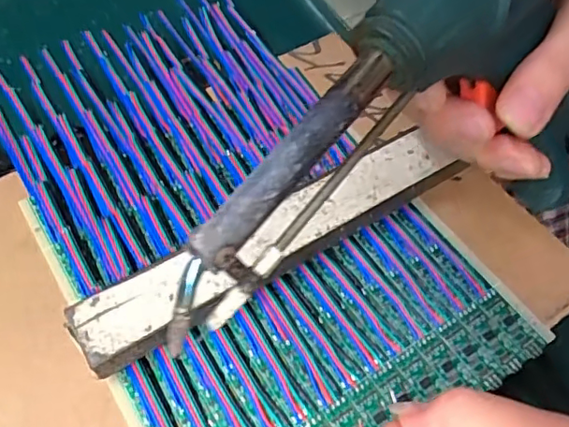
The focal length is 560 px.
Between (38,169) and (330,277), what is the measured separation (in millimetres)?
152

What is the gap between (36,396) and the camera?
0.751 ft

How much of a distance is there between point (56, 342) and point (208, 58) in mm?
172

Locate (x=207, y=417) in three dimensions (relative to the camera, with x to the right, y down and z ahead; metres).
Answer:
(-0.030, 0.080, 0.221)

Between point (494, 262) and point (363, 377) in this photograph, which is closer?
point (363, 377)

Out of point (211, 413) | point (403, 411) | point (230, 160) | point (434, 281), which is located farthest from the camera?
point (230, 160)

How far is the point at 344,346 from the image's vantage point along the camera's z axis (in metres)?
0.235

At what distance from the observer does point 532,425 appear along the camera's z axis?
154mm

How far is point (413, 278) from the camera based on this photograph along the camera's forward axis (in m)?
0.253

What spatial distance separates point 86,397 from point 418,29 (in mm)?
186

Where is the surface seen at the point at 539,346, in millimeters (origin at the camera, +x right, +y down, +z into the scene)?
(108, 57, 233)

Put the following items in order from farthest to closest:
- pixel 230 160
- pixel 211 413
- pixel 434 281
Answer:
pixel 230 160
pixel 434 281
pixel 211 413

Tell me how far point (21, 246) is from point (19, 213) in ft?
0.060

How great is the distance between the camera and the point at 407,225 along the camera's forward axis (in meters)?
0.270

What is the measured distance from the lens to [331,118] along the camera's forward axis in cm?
16.7

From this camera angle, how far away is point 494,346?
0.233 meters

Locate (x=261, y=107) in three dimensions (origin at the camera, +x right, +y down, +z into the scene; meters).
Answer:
(-0.012, -0.058, 0.304)

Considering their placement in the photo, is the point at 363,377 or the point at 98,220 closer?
the point at 363,377

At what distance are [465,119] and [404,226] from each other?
0.260ft

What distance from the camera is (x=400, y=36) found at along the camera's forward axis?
167 mm

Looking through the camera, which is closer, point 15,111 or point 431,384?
point 431,384

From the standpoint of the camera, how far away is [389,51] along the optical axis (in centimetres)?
16.9

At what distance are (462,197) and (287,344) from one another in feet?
0.386
